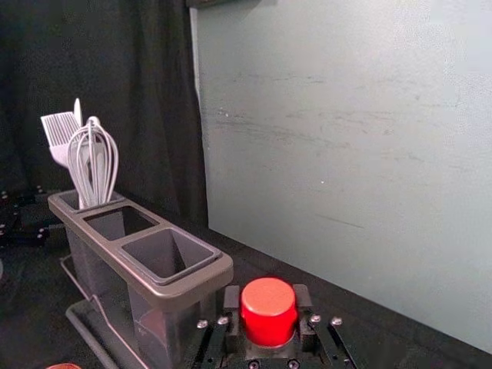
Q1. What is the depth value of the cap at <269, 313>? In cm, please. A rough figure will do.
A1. Around 13 centimeters.

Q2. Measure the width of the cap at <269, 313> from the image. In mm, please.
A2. 26 millimeters

